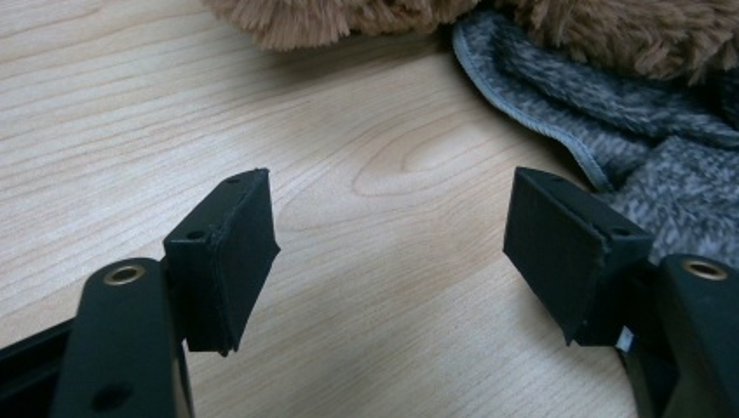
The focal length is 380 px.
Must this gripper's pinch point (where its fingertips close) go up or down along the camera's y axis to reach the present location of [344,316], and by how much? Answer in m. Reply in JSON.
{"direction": "down", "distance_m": 0.039}

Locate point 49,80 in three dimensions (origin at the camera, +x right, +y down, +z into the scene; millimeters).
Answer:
(-125, -50, 147)

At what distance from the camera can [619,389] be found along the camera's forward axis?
0.395 feet

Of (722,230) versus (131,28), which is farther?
(131,28)

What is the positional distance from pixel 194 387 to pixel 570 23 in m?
0.196

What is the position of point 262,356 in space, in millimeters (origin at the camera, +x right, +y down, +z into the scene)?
(-33, 44, 114)

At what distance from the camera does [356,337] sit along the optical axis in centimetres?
11.9

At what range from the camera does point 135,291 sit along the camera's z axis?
6.6 centimetres

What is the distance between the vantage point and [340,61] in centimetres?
16.6

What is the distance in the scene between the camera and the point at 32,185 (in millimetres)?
129

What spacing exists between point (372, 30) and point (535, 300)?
12.5cm

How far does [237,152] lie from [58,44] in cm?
9.2

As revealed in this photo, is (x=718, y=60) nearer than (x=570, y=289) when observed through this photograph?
No

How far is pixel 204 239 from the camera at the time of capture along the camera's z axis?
71 millimetres

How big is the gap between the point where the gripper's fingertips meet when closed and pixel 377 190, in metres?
0.034

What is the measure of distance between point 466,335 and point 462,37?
0.131 meters

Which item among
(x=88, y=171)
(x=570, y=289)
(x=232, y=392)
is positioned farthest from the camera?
(x=88, y=171)

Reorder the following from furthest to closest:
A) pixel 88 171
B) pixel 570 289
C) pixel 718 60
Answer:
pixel 718 60
pixel 88 171
pixel 570 289

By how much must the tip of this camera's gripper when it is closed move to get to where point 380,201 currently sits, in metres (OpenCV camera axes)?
(-0.001, 0.002, 0.032)

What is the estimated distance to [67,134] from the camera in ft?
0.453

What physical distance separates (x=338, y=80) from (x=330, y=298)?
0.092 m

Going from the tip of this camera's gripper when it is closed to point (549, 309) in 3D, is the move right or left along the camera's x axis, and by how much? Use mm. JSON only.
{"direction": "right", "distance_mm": 37}

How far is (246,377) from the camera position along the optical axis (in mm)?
111

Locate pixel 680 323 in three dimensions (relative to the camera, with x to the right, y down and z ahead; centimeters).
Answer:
(4.8, 1.8, 5.8)

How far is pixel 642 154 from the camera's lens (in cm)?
15.7

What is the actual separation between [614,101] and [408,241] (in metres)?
0.109

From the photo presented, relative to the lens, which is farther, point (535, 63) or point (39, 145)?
point (535, 63)
